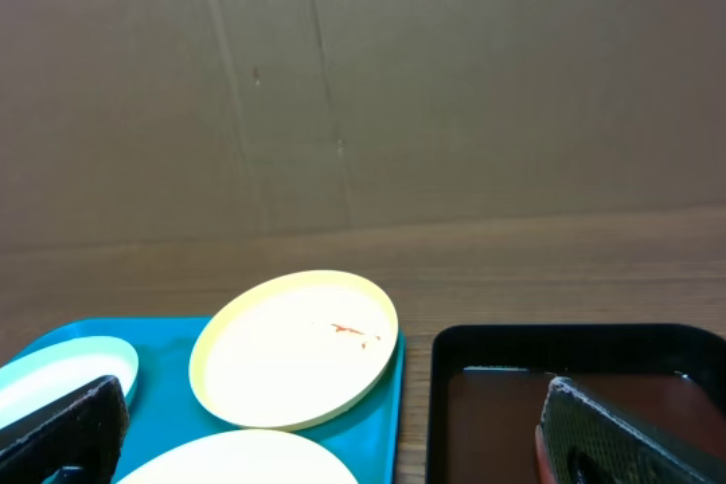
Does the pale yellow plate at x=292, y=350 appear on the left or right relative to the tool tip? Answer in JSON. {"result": "left"}
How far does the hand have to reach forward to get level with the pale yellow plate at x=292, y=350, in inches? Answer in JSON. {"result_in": 9.7}
